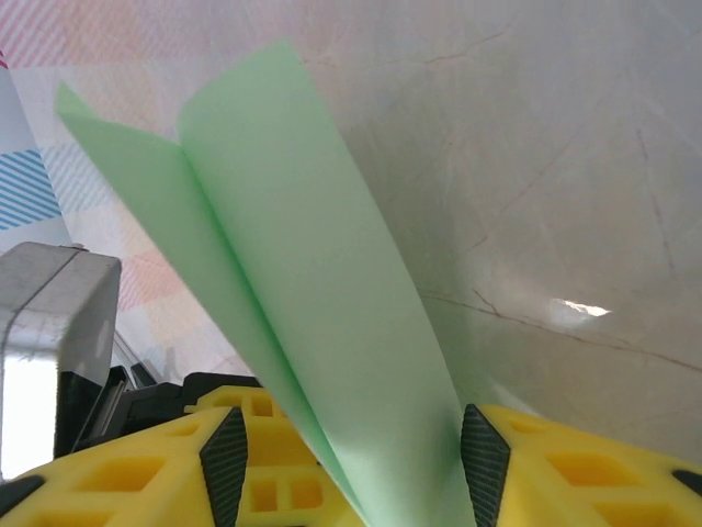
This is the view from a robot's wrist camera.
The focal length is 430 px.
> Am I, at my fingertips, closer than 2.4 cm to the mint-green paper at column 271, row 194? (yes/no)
No.
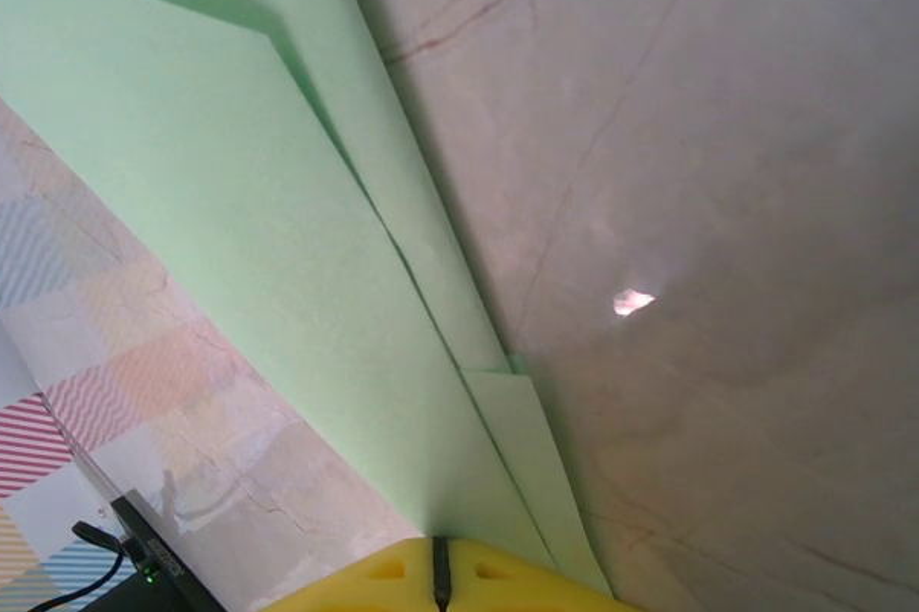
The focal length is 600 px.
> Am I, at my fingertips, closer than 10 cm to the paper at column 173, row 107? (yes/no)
Yes.
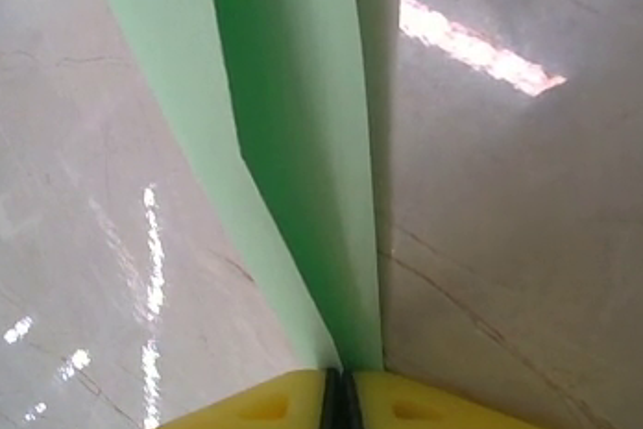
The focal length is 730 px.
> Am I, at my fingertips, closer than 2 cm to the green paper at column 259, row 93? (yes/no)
No.
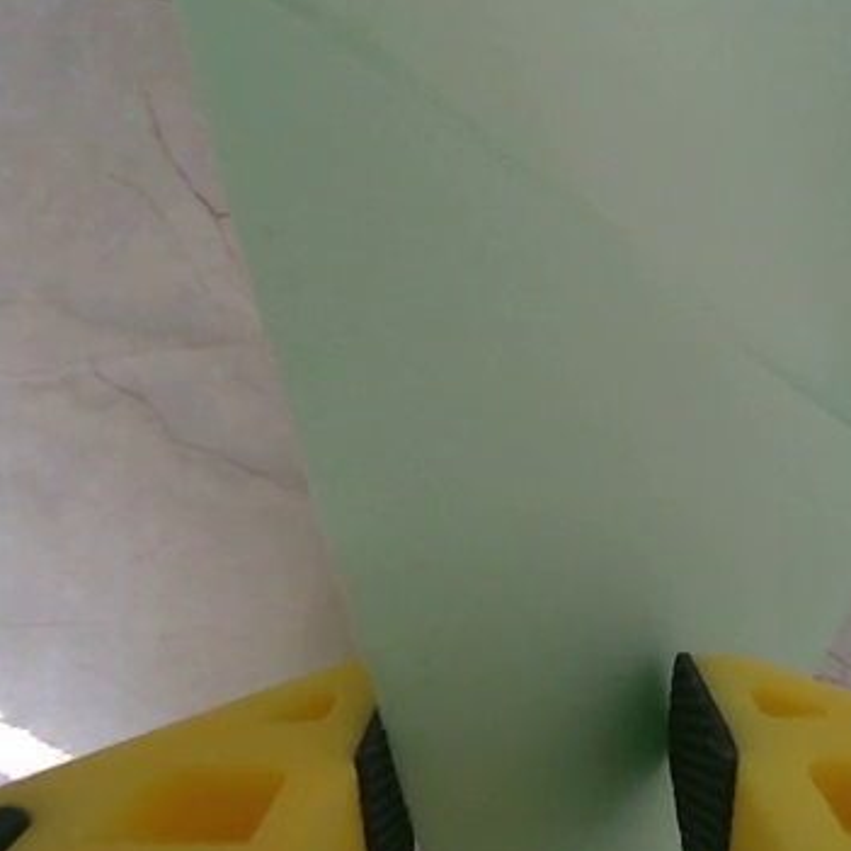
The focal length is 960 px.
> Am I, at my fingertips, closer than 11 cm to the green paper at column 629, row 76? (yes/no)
Yes.
